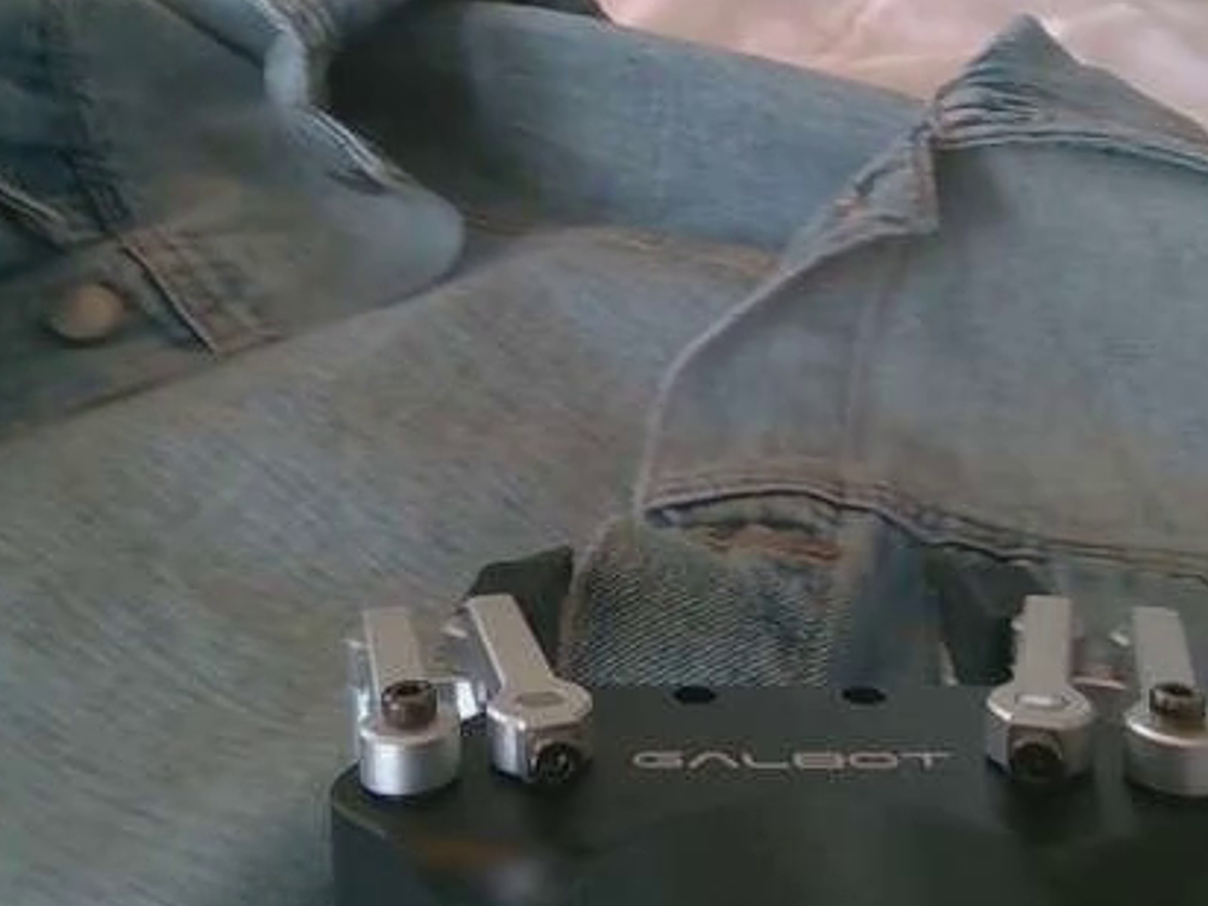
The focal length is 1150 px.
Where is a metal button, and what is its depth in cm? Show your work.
Position in the image: (86, 312)
Edges: (64, 338), (114, 289)
Size in the image = sqrt((114 - 64)**2 + (338 - 289)**2) = 70 px
Actual size ~ 1.7 cm
Distance = focal length * actual size / size in the image = 1150 * 1.7 / 70 = 27.9 cm
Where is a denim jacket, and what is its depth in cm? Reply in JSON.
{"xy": [236, 291], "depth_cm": 29.4}
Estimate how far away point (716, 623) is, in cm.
19.3
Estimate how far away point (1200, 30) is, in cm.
68.0
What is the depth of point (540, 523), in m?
0.238
